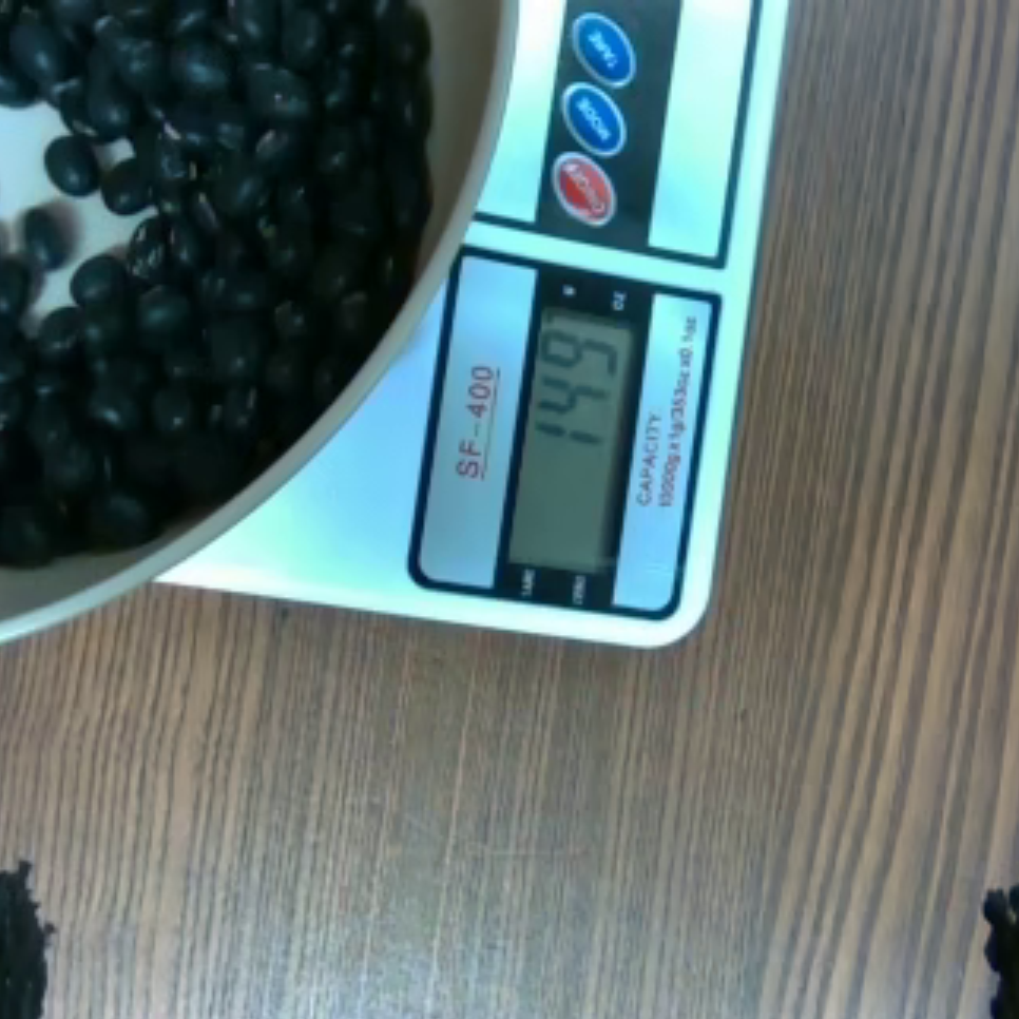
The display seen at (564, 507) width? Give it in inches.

0.7 in

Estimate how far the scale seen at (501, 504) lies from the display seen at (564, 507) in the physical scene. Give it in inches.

0.5 in

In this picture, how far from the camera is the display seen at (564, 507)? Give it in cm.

20.5 cm

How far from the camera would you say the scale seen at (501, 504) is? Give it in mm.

203 mm

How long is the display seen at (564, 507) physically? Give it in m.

0.050 m

